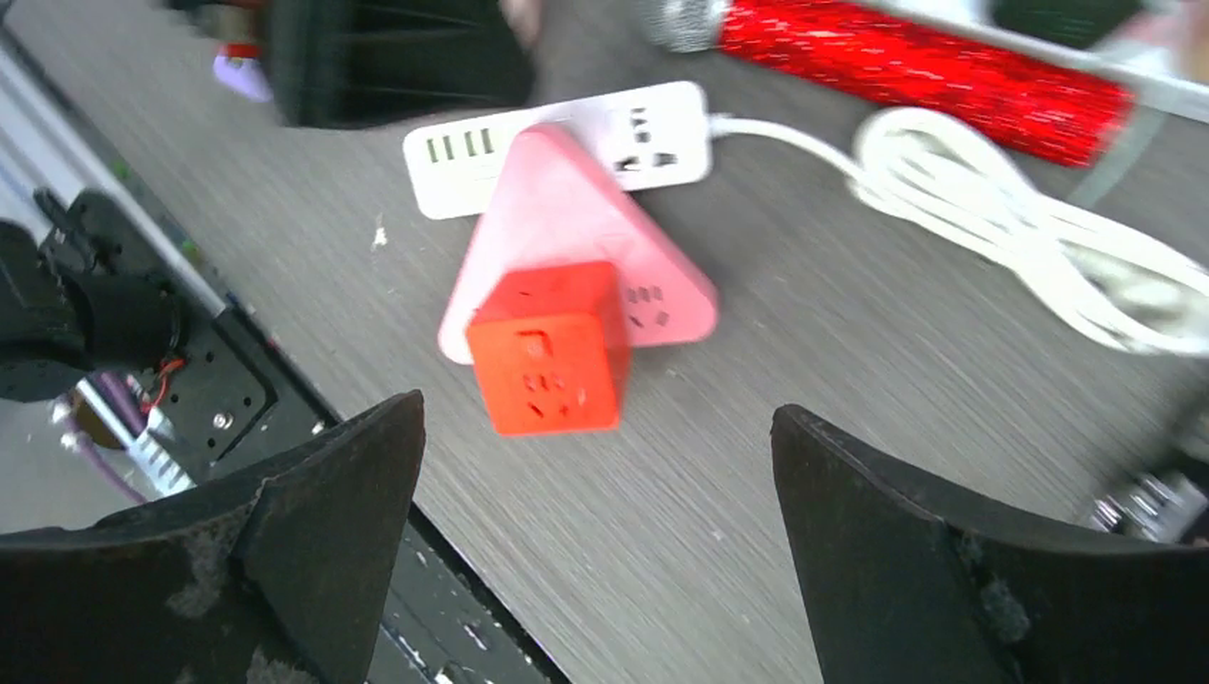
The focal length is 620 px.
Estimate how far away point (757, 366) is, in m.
0.338
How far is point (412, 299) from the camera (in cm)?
37.9
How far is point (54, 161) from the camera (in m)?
0.430
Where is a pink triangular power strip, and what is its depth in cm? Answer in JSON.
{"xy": [561, 220], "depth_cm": 30.0}
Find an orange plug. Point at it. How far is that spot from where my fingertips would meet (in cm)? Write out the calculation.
Where the fingertips would meet: pixel (595, 414), depth: about 14.9 cm
Orange plug: pixel (548, 341), depth: about 26.0 cm
Ahead = object depth - fingertip depth = 26.0 - 14.9 = 11.1 cm
Right of the fingertips: about -2.2 cm
Down from the fingertips: about -1.8 cm
Distance = sqrt(ahead^2 + right^2 + down^2) = sqrt(11.1^2 + (-2.2)^2 + (-1.8)^2) = 11.5 cm
